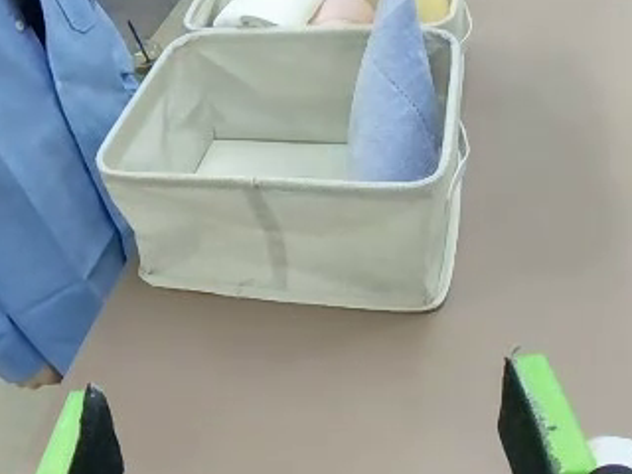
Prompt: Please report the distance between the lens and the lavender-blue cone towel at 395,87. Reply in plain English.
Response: I'd say 0.583m.

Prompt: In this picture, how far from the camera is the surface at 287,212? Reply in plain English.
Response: Its depth is about 0.533m.

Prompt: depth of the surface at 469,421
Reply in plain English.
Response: It's 0.514m away.

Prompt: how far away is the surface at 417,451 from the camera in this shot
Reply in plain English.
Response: It's roughly 0.502m from the lens.

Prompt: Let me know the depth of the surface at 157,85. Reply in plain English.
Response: The camera is 0.652m from the surface at 157,85.

